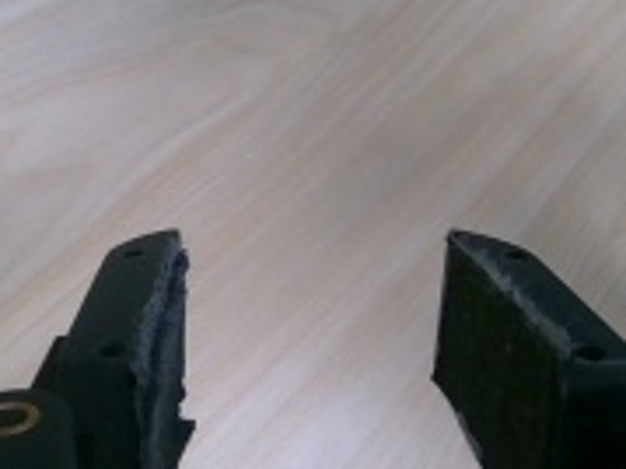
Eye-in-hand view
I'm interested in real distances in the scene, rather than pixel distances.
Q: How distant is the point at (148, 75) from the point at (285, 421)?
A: approximately 12.8 cm
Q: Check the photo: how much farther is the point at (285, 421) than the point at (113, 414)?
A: approximately 17.6 cm
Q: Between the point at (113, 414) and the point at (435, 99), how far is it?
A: approximately 29.6 cm
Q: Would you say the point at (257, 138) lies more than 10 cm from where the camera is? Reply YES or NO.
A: YES
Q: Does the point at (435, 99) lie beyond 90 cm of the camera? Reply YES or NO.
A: NO
